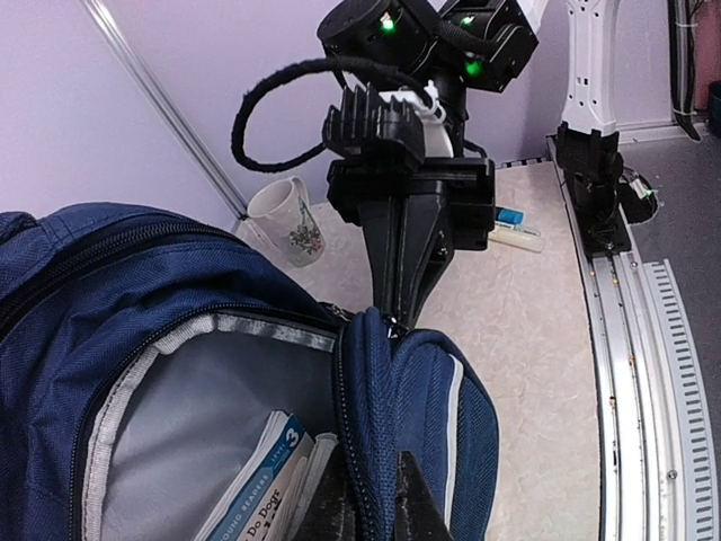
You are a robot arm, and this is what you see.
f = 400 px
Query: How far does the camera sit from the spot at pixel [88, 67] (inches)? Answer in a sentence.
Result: The spot at pixel [88, 67] lies at roughly 22.9 inches from the camera.
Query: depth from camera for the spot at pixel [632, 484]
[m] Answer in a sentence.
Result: The spot at pixel [632, 484] is at a depth of 0.295 metres.
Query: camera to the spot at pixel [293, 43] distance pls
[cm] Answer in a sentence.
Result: From where the picture was taken, the spot at pixel [293, 43] is about 63.1 centimetres away.
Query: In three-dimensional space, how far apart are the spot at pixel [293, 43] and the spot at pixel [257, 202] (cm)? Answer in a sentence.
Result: A string stretched from the spot at pixel [293, 43] to the spot at pixel [257, 202] would measure 29.9 centimetres.
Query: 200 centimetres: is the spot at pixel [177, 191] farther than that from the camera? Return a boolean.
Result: False
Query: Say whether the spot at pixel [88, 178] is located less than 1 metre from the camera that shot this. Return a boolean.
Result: True
